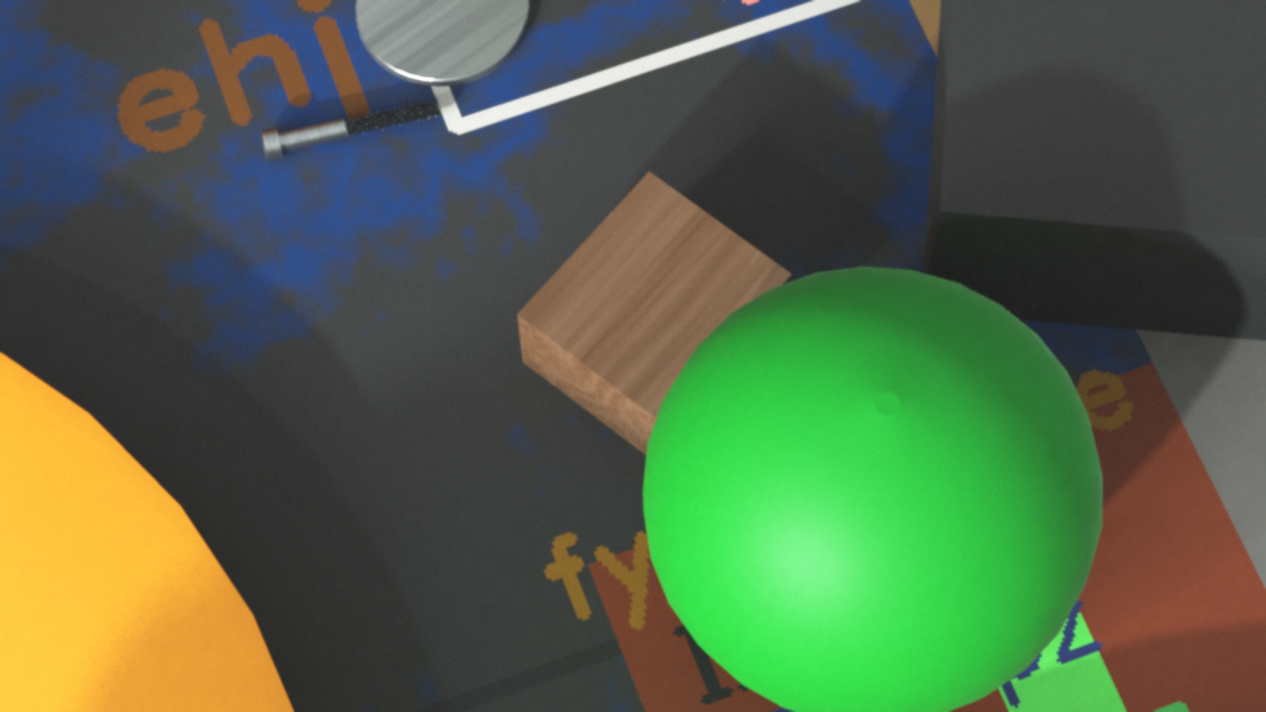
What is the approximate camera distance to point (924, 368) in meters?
0.32

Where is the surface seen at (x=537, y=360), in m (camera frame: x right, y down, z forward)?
(-0.013, 0.001, 0.382)

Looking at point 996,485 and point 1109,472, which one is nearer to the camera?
point 996,485

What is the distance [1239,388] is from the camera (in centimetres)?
38.4

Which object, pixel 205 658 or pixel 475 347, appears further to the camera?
pixel 475 347

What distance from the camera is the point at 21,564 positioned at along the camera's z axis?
14.26 inches

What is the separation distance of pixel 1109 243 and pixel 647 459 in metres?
0.07

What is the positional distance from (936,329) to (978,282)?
0.05 metres

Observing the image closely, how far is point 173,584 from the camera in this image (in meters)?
0.36

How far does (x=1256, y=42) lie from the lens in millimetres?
371

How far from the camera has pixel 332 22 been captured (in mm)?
410

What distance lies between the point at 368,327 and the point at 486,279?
0.058 feet

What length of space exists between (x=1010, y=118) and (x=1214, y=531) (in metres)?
0.06

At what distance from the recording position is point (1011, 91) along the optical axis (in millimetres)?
369

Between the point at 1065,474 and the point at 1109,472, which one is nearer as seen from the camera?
the point at 1065,474

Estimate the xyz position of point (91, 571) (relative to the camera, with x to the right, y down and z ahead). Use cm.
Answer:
(-7.0, 2.8, 36.0)

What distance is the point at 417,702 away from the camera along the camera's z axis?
0.37 m
